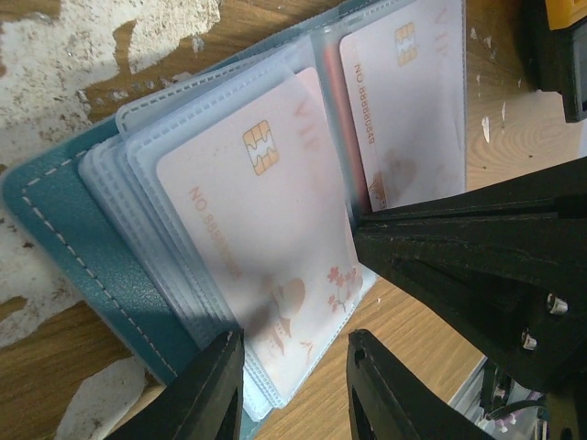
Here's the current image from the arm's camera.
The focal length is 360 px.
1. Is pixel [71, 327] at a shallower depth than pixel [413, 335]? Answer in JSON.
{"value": true}
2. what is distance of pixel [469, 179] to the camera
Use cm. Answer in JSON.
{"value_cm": 22.6}
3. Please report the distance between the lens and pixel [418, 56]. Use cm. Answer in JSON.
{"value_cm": 12.3}
